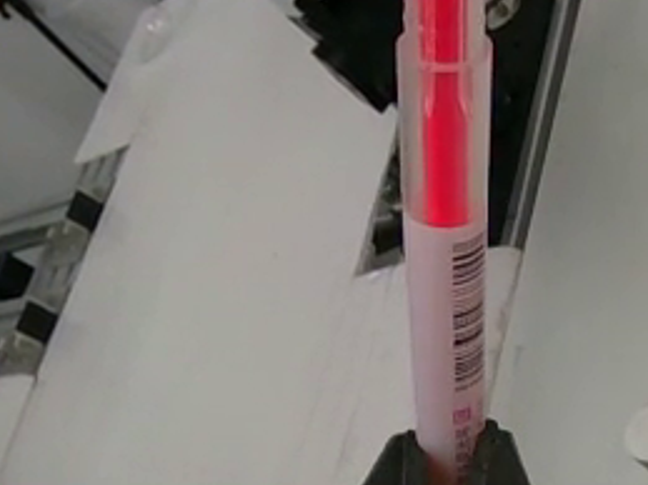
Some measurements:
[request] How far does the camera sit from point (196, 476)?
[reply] 65.6 cm
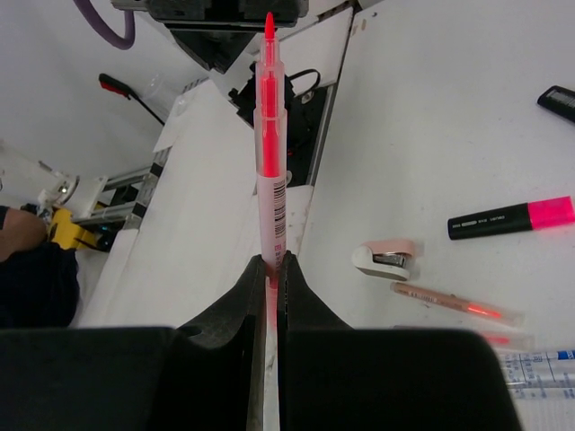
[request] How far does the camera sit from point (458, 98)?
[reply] 44.3 cm
